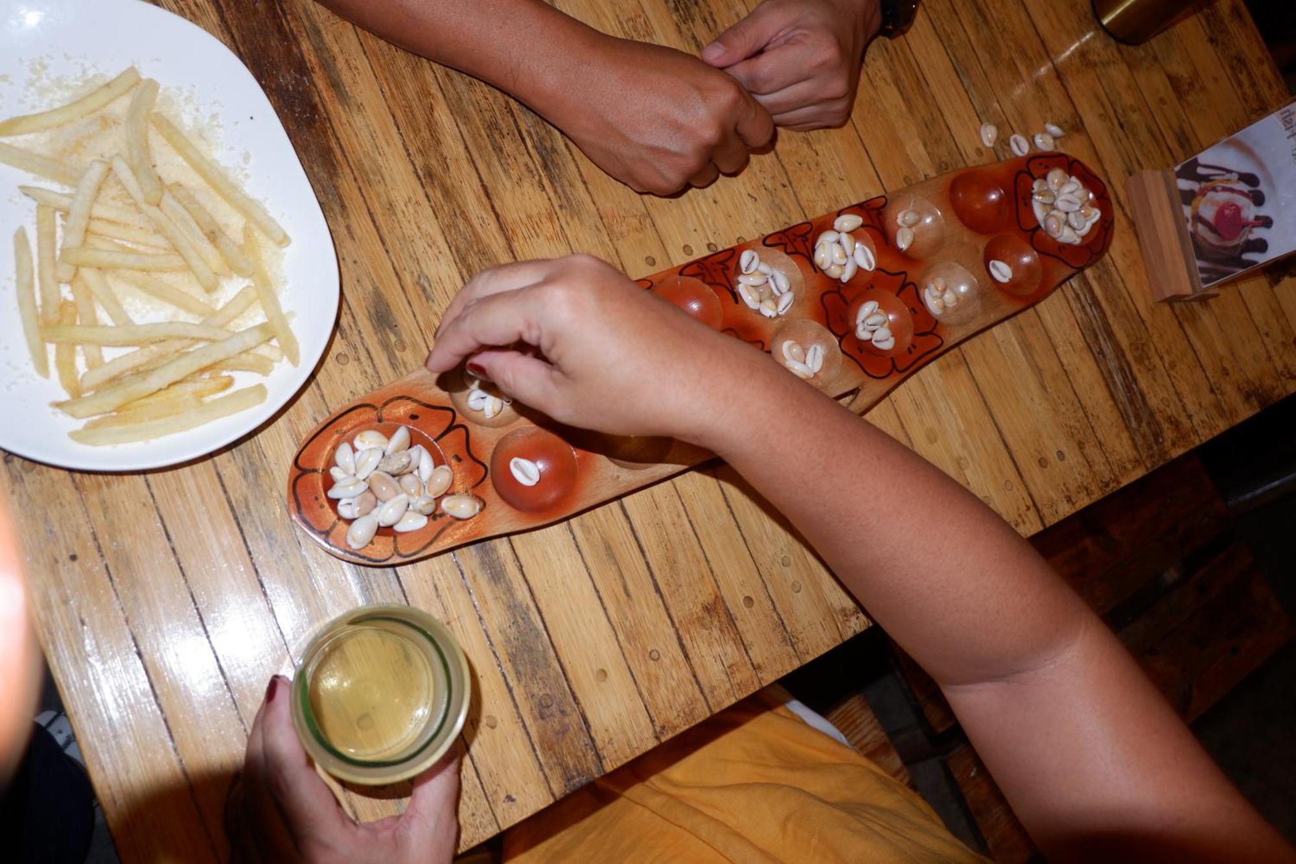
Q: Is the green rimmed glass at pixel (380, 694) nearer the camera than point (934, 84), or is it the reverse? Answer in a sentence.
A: The green rimmed glass at pixel (380, 694) is nearer the lens.
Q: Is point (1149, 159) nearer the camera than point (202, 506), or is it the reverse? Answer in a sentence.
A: Point (202, 506) is nearer the lens.
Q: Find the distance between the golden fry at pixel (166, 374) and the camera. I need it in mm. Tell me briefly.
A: Maybe 495 millimeters.
